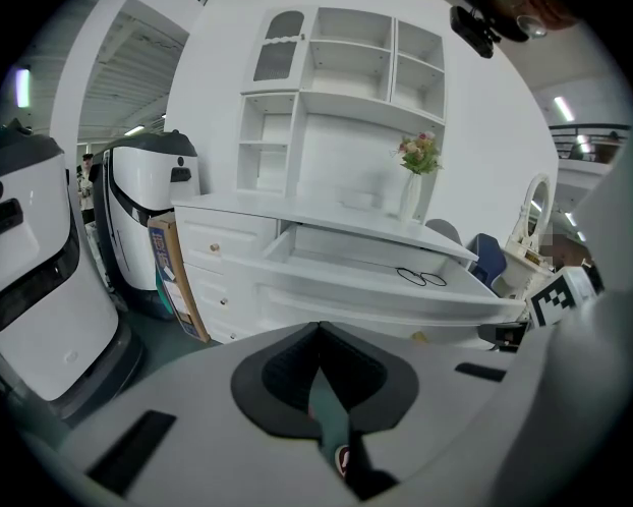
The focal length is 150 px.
(1) The flat cardboard box near (177, 277) — depth?
A: 0.500 metres
B: 0.265 metres
C: 0.946 metres
D: 0.140 metres
Solution: A
(2) Need depth of pixel (200, 322) from the camera.
A: 1.255 metres
B: 0.640 metres
C: 0.326 metres
D: 2.461 metres
Solution: B
(3) Please tell me the depth of pixel (324, 135) as seen from the camera.
A: 0.310 metres
B: 0.760 metres
C: 0.486 metres
D: 0.198 metres
Solution: B
(4) what is the distance from camera to pixel (339, 177) minus the distance to pixel (292, 230)
A: 0.047 metres
B: 0.205 metres
C: 0.098 metres
D: 0.426 metres
Solution: D
